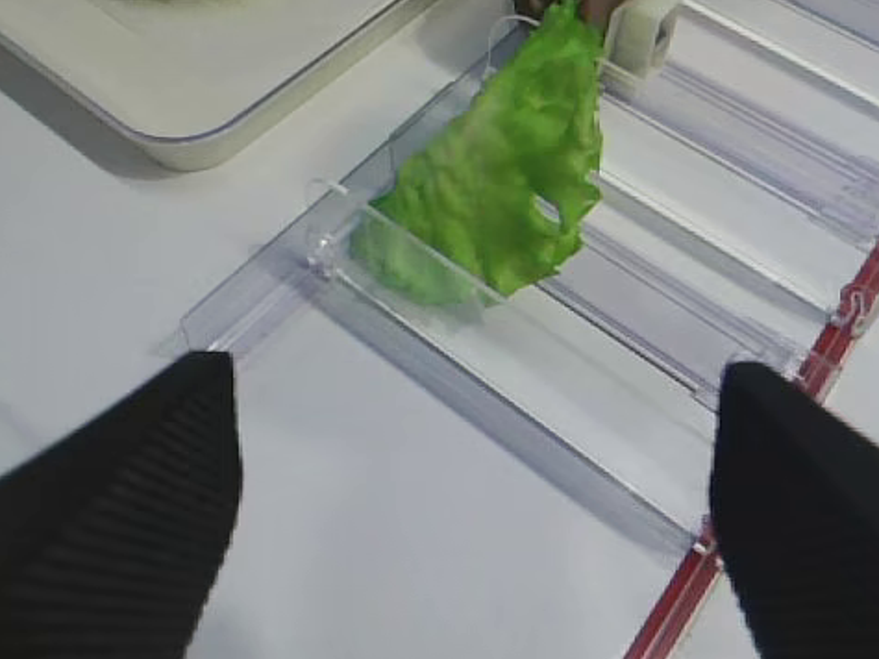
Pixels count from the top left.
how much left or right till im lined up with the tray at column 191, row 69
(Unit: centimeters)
12.5 cm to the left.
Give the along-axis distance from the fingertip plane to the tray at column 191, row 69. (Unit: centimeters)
Approximately 28.0 cm.
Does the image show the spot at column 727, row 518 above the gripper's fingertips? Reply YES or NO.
NO.
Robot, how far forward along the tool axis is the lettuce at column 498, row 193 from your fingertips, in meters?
Approximately 0.173 m.
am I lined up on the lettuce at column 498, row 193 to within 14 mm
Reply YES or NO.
NO.
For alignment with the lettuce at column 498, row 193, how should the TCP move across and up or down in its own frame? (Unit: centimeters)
0.5 cm to the right, then 3.4 cm down.
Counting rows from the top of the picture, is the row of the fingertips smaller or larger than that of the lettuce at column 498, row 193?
Larger.
